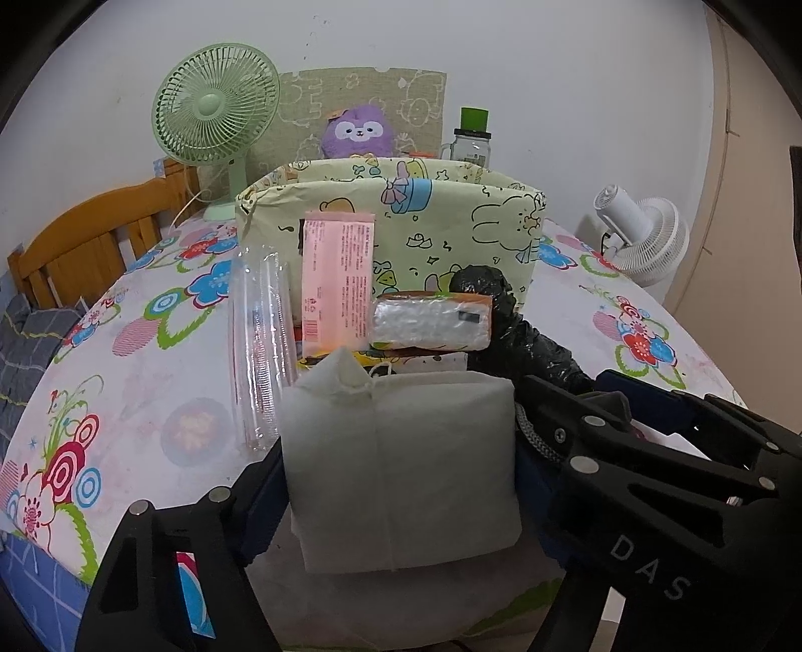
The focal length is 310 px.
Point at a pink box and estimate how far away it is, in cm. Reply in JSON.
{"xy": [338, 240], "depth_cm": 15.7}
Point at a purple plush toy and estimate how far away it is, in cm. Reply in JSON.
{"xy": [363, 130], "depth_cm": 47.1}
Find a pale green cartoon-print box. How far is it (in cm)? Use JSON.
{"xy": [444, 216], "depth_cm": 17.0}
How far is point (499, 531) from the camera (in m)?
0.094
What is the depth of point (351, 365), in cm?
10.4
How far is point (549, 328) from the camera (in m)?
0.224
